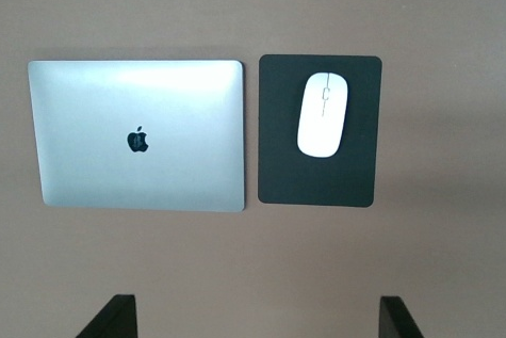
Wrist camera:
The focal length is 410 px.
**0.51 m: is the silver laptop at (136, 134) wider than that? (Y/N)**
N

**How wide must the gripper open to fit around the mouse at (326, 92)? Report lengths in metres.**
A gripper closing on the mouse at (326, 92) needs an opening of about 0.059 m.

**Estimate how far from the lens the mouse at (326, 92) is. Report lengths in metres.**
The picture puts the mouse at (326, 92) at a depth of 0.542 m.

**what depth is the silver laptop at (136, 134) at
Report lengths in metres.**
From the look of it, the silver laptop at (136, 134) is 0.582 m from the camera.

